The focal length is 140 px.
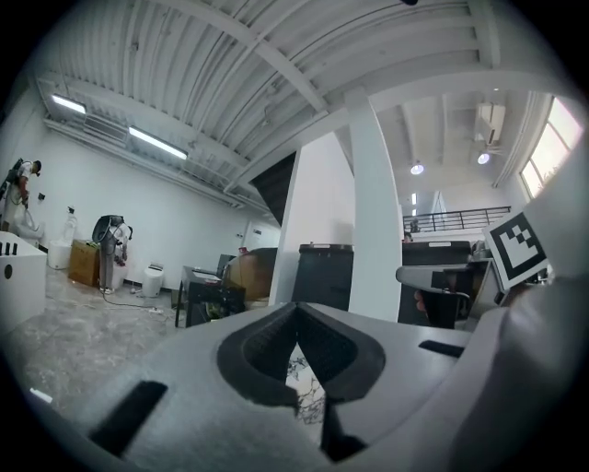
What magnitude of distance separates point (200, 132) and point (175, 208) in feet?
6.882

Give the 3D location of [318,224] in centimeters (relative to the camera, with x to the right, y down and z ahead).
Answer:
(33.0, -13.4, 183.9)

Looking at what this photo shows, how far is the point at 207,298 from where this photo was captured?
97.5cm

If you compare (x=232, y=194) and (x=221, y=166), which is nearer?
(x=221, y=166)

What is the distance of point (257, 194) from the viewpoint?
325.0cm

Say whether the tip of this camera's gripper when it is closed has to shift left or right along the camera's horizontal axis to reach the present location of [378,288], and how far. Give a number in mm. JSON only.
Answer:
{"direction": "right", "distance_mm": 351}

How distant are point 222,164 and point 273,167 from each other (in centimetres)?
124.4

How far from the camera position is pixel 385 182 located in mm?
621

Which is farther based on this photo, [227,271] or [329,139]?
[329,139]

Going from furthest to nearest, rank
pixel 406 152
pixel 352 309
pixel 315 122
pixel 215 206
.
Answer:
pixel 215 206 → pixel 406 152 → pixel 315 122 → pixel 352 309

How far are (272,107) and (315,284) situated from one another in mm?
2128

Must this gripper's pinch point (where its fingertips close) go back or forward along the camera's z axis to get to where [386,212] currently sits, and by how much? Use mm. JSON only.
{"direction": "forward", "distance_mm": 476}

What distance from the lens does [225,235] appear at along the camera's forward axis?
12.249ft

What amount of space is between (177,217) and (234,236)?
164.7 centimetres

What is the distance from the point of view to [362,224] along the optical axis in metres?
0.647

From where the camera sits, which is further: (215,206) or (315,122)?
(215,206)

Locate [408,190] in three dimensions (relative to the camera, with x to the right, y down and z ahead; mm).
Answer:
(3010, -1166, 2978)

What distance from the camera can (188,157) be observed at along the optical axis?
2.022 m

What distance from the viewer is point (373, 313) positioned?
0.495 meters

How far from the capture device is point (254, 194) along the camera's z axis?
3.555m

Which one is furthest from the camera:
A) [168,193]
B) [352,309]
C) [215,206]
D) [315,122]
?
[215,206]

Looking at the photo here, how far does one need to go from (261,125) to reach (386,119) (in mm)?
1963

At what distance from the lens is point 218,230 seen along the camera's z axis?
11.795 feet

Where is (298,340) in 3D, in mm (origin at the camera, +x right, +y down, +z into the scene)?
(4, 89, 99)

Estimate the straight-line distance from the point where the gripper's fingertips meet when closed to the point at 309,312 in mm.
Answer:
20

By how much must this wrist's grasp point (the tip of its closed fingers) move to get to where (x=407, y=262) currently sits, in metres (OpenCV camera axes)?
(0.639, 0.106, 0.550)

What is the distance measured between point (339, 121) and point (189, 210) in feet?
12.117
